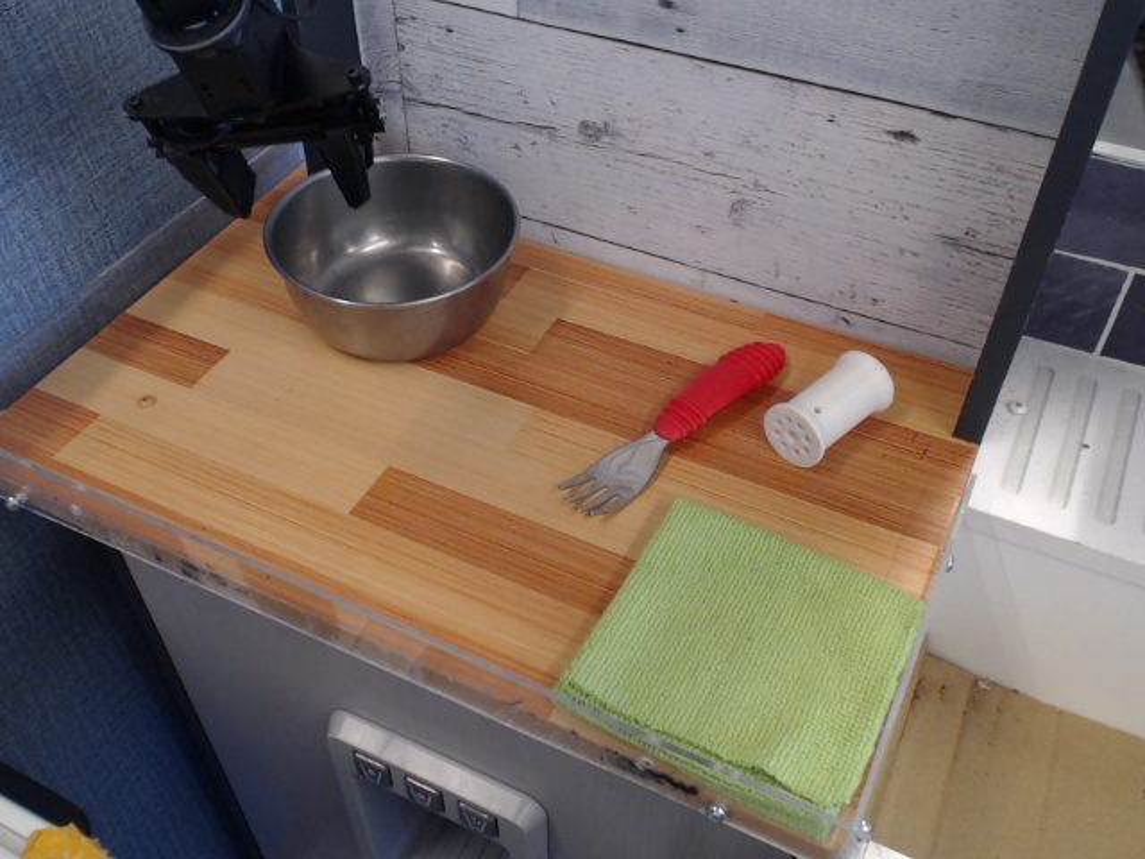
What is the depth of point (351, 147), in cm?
45.0
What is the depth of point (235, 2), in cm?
39.6
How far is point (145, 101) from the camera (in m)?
0.444
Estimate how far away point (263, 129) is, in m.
0.453
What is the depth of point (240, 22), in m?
0.393
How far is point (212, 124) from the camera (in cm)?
45.8
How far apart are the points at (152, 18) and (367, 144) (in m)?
0.115
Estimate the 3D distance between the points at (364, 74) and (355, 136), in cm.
2.7
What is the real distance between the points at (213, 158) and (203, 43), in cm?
8.0
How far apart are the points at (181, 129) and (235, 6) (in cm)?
7.4
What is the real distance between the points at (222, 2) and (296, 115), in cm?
7.2
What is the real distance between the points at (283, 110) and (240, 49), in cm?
3.4
